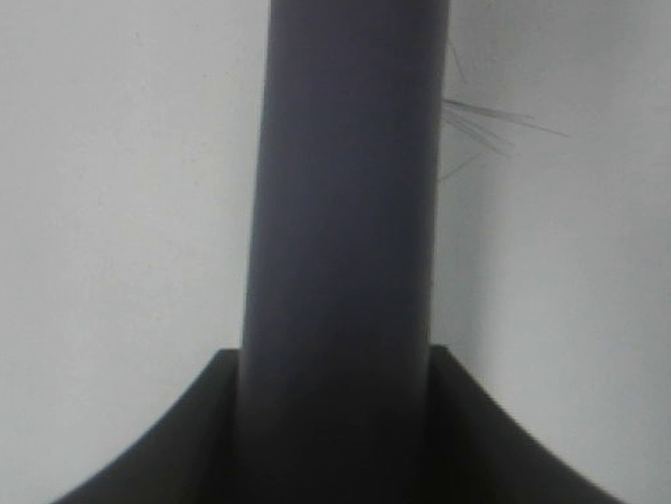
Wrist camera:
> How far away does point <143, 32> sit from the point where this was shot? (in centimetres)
22.3 centimetres
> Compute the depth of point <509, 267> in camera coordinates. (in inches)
9.4 inches
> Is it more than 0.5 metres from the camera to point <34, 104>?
nope
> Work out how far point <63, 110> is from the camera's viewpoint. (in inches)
8.9 inches
